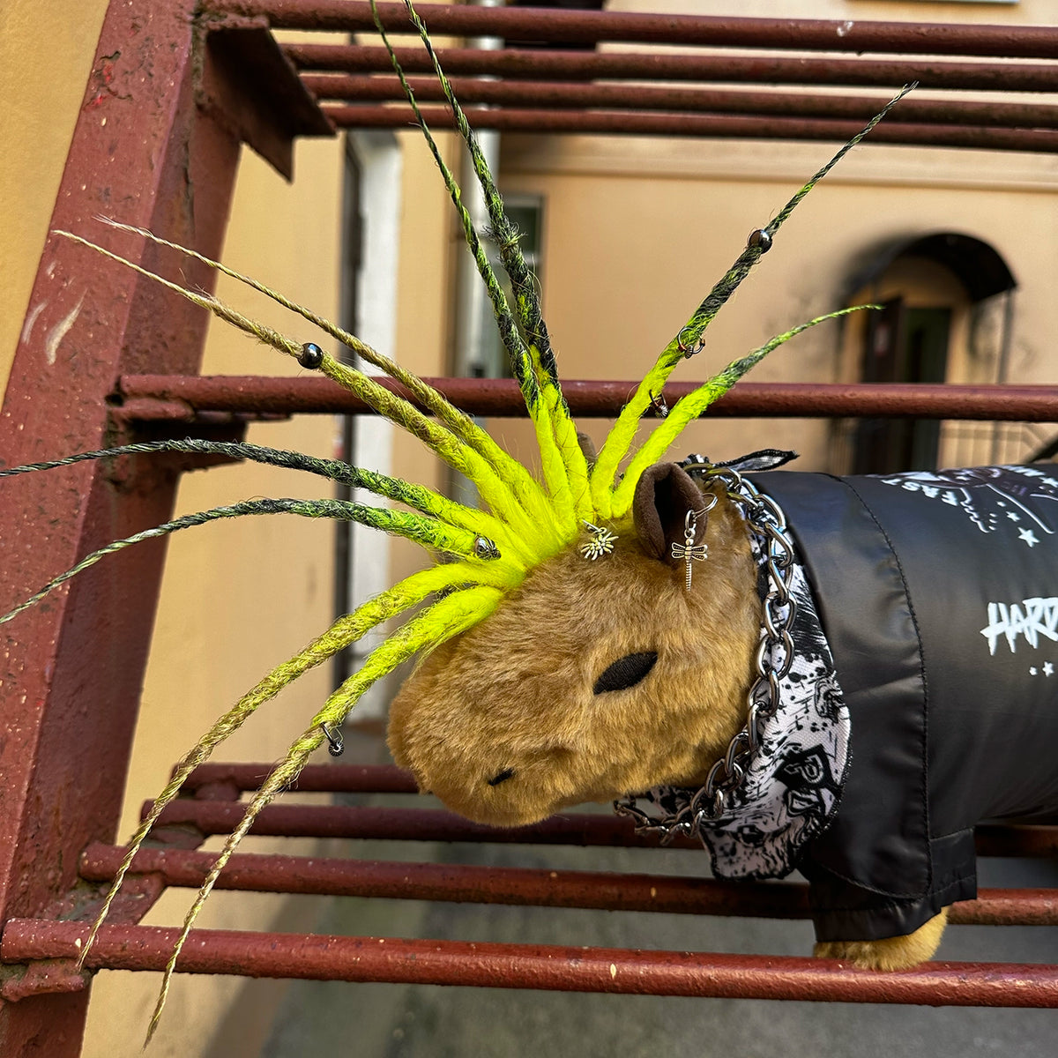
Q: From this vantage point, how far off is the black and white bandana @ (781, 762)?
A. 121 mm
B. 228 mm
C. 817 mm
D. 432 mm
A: D.
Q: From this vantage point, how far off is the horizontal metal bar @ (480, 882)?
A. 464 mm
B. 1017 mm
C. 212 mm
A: A.
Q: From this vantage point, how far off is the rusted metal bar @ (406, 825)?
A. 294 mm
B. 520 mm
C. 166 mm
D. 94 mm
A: B.
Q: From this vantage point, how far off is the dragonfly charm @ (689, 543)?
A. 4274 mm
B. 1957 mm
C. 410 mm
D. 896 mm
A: C.
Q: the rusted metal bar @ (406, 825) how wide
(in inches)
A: 0.6 in
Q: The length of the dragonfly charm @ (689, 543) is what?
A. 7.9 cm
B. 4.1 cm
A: B.
